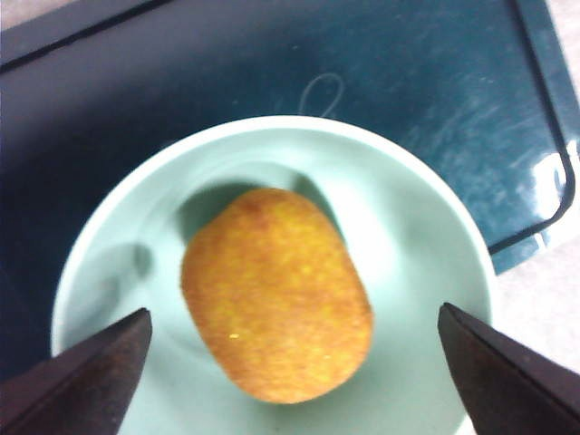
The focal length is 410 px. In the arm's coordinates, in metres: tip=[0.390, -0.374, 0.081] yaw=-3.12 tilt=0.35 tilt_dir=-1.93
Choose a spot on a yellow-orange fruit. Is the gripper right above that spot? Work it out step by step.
Yellow-orange fruit: pixel (276, 294)
Spot straight below the gripper: (299, 315)
Gap right in the image ≈ -0.007 m
Gap up in the image ≈ 0.007 m
Image right, in the arm's axes = (cos(yaw), sin(yaw)) = (cos(-3.12), sin(-3.12)) = (-1.000, -0.022)
Image up, in the arm's axes = (-sin(yaw), cos(yaw)) = (0.022, -1.000)
Move = gap right * image right + gap up * image up = -0.007 * (-1.000, -0.022) + 0.007 * (0.022, -1.000) = (0.007, -0.007) m
Target = tip + move = (0.390, -0.374) + (0.007, -0.007) = (0.397, -0.381) m
Length of the move = sqrt(0.007^2 + (-0.007)^2) = 0.010 m
Lined up (within 0.02 m)? 0.010 < 0.02, so yes
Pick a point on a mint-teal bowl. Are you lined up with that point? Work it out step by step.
Mint-teal bowl: pixel (426, 227)
Spot straight below the gripper: (299, 315)
Gap right in the image ≈ 0.043 m
Gap up in the image ≈ 0.026 m
Image right, in the arm's axes = (cos(yaw), sin(yaw)) = (cos(-3.12), sin(-3.12)) = (-1.000, -0.022)
Image up, in the arm's axes = (-sin(yaw), cos(yaw)) = (0.022, -1.000)
Move = gap right * image right + gap up * image up = 0.043 * (-1.000, -0.022) + 0.026 * (0.022, -1.000) = (-0.042, -0.027) m
Target = tip + move = (0.390, -0.374) + (-0.042, -0.027) = (0.348, -0.401) m
Length of the move = sqrt((-0.042)^2 + (-0.027)^2) = 0.050 m
Lined up (within 0.02 m)? 0.050 >= 0.02, so no
